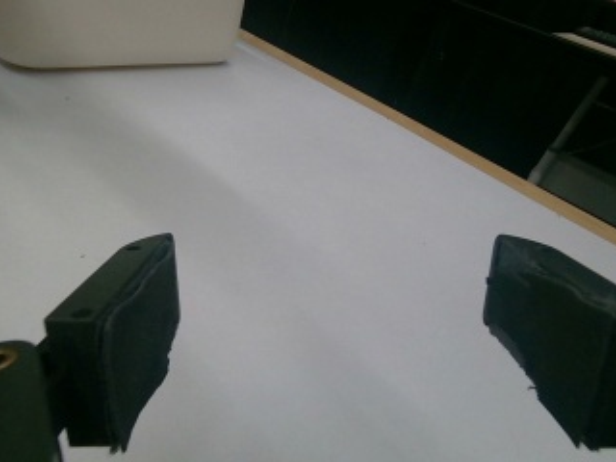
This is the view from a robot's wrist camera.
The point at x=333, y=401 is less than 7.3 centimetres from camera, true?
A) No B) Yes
A
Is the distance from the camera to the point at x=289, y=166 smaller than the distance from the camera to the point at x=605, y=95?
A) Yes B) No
A
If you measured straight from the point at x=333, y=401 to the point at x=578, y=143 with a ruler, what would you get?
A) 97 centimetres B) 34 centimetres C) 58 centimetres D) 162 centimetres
D
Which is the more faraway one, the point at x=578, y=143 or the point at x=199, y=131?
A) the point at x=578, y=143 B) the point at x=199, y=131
A
